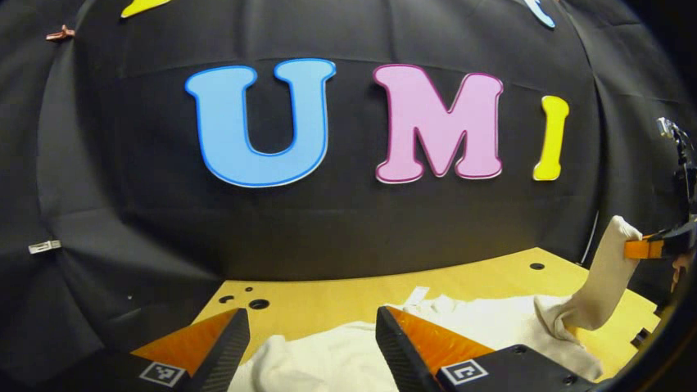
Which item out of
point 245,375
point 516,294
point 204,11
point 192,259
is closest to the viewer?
point 245,375

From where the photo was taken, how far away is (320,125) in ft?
1.82

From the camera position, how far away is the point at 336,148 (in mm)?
580

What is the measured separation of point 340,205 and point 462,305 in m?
0.40

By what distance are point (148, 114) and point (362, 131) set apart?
20.73 inches

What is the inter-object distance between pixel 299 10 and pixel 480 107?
0.52 m

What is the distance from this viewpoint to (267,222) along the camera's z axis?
623 millimetres

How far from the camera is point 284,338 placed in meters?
0.47

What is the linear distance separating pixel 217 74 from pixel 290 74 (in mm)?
168

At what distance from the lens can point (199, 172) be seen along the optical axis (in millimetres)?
547

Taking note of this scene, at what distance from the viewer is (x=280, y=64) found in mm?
497

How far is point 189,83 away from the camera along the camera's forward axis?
468 millimetres

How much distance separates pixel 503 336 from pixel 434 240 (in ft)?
1.22

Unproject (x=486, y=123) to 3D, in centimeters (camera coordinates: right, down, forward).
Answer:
(36.3, -20.9, 59.2)

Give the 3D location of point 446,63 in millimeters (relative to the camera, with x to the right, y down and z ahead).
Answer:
(258, -369, 547)

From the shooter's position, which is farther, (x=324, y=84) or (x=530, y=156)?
(x=530, y=156)

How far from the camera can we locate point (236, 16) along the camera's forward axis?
444mm

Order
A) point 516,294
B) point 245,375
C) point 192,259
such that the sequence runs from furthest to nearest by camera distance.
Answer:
point 192,259 > point 516,294 > point 245,375

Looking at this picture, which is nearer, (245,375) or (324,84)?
(245,375)

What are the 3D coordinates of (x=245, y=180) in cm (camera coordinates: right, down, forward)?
(-23.5, -4.1, 56.5)

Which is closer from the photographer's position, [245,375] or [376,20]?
[245,375]

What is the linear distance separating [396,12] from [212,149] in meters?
0.60

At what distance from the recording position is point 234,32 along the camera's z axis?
45.7 cm
